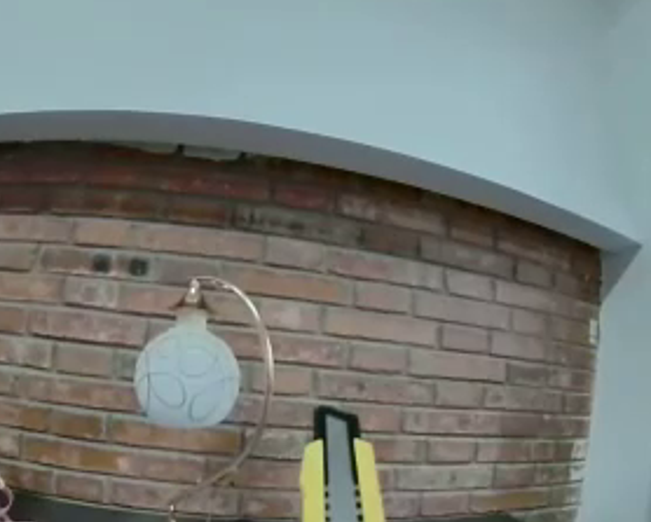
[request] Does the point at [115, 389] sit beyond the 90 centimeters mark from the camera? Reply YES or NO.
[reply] NO.
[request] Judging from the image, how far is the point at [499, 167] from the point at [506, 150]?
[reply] About 4.6 centimeters.
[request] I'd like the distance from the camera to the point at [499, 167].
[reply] I'd estimate 63.1 centimeters.
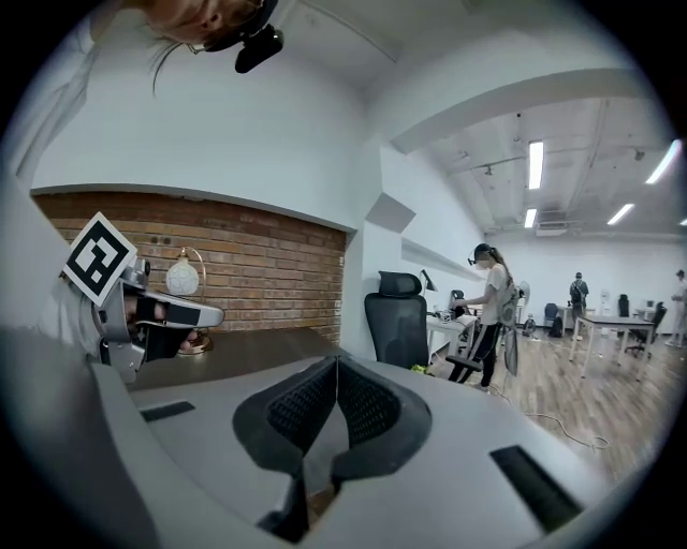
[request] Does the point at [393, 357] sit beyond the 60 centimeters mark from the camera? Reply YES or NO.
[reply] YES.
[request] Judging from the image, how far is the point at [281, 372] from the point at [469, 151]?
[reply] About 327.4 centimeters.
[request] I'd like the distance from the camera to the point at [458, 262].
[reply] I'd estimate 228.8 centimeters.
